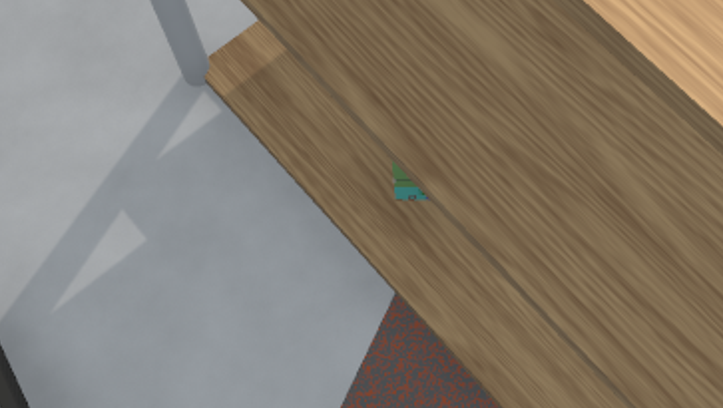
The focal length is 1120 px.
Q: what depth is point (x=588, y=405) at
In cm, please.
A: 71.7 cm.
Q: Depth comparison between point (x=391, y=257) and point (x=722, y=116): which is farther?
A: Point (x=391, y=257).
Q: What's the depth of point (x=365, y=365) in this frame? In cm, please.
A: 74.7 cm.
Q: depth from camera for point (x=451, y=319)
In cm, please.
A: 74.4 cm.
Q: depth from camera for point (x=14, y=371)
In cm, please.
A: 76.3 cm.
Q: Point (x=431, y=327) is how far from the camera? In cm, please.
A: 74.2 cm.
